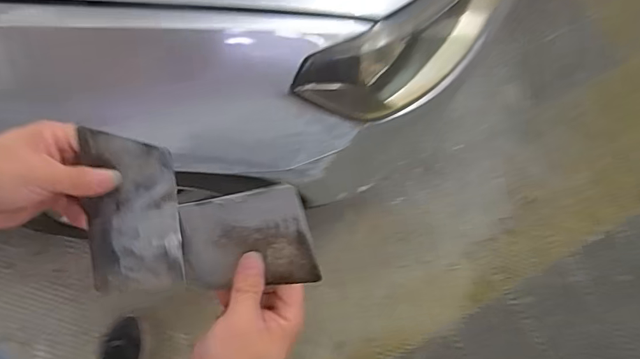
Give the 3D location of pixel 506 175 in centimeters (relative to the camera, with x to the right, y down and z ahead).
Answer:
(55.2, -1.2, 132.6)

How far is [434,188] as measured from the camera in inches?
51.81

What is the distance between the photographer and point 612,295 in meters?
1.210

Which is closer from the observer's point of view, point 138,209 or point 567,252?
point 138,209

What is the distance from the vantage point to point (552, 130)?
135.2 cm

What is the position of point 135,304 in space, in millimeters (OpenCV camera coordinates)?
(-506, 343, 1228)

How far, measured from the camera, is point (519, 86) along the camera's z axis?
1.387 metres

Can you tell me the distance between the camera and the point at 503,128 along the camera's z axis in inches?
53.66

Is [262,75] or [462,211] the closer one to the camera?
[262,75]

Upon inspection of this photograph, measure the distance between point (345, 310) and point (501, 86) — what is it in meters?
0.830

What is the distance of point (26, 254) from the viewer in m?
1.253

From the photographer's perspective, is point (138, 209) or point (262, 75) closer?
point (138, 209)

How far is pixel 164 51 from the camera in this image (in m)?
0.515

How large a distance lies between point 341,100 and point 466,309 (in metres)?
0.825

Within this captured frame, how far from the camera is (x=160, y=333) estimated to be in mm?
1224

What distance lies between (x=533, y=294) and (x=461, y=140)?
47.7cm

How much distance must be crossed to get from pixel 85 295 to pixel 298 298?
3.703ft

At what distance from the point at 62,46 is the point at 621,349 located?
1.390 metres

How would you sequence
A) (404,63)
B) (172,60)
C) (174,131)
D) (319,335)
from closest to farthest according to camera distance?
(172,60) → (174,131) → (404,63) → (319,335)

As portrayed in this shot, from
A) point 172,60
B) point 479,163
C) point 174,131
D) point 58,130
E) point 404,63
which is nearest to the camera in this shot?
point 58,130

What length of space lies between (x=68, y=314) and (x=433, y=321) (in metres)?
0.992

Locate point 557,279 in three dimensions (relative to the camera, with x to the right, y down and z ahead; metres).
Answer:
(0.649, 0.273, 1.225)

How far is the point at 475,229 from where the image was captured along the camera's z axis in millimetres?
1277
